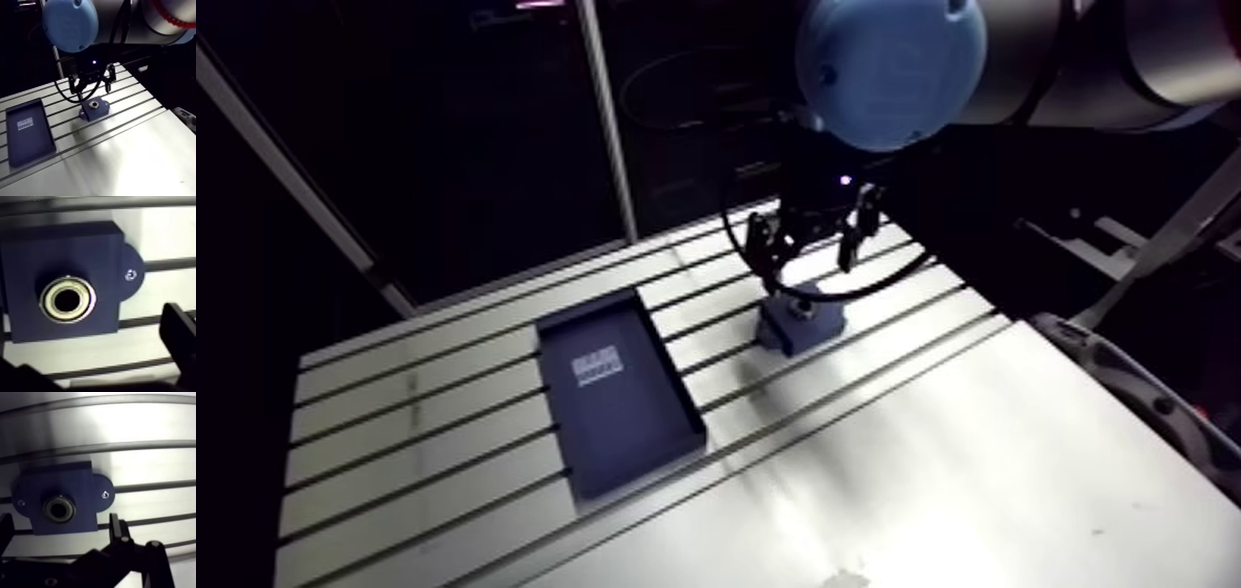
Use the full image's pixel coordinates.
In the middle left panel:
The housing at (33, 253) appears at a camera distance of 18.8 cm.
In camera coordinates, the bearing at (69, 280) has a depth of 19.6 cm.
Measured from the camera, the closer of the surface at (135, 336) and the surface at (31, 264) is the surface at (31, 264).
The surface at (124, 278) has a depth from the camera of 22.8 cm.
